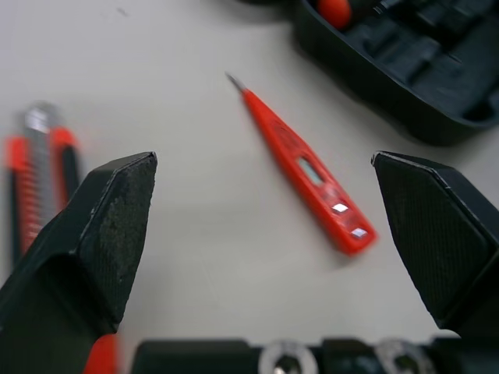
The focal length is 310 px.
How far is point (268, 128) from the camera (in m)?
0.187
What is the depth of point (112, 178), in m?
0.069
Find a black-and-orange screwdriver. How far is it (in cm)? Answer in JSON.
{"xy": [345, 225], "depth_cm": 15.7}
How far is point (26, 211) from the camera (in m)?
0.148
